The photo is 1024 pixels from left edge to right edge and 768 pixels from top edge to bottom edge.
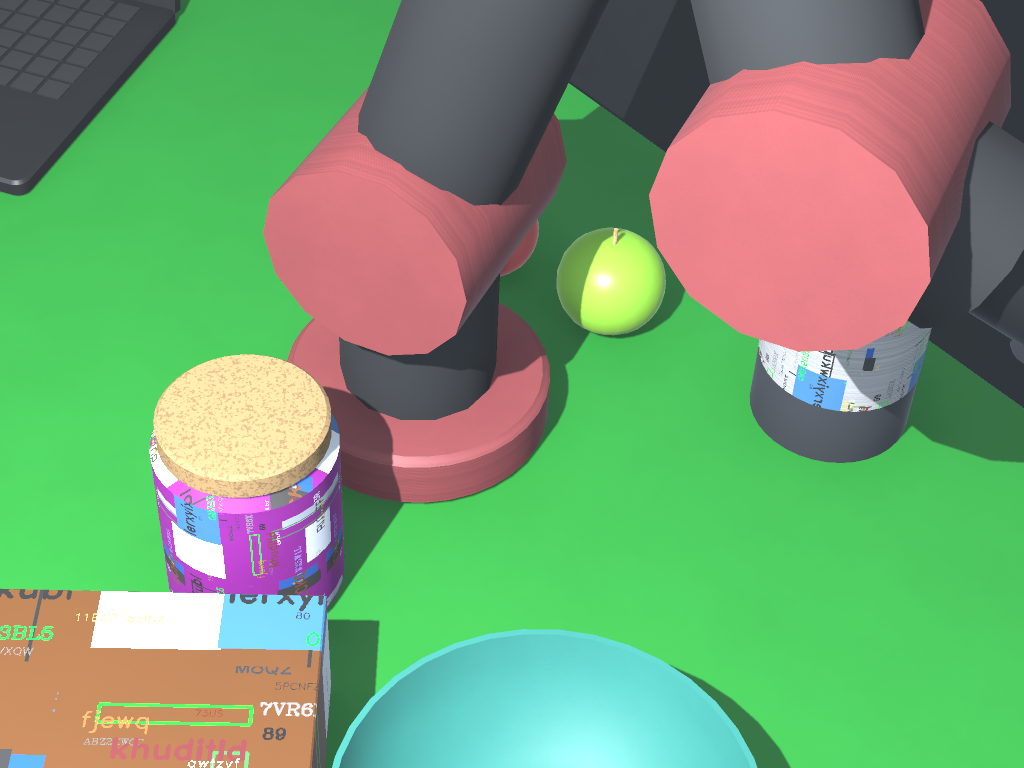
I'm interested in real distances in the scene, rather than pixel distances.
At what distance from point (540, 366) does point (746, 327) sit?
11.84 inches

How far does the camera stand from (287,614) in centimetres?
85.8

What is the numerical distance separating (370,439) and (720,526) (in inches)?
7.43

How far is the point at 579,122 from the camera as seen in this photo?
1241 millimetres

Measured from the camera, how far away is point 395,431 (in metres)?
0.991

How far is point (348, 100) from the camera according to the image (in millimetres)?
1248

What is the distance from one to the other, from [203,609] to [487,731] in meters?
0.142

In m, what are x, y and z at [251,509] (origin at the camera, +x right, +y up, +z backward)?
(-0.118, -0.057, -0.864)

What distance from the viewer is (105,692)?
32.44 inches

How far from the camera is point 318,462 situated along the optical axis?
876mm

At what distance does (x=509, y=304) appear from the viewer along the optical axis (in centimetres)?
111.5

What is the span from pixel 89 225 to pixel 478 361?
0.300 m

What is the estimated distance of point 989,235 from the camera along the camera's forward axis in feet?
2.348

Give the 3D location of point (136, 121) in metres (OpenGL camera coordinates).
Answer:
(-0.241, 0.169, -1.224)

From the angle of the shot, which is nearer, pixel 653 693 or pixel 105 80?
pixel 653 693

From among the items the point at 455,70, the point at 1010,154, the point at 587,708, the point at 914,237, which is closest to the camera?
the point at 914,237

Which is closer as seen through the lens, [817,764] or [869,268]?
[869,268]
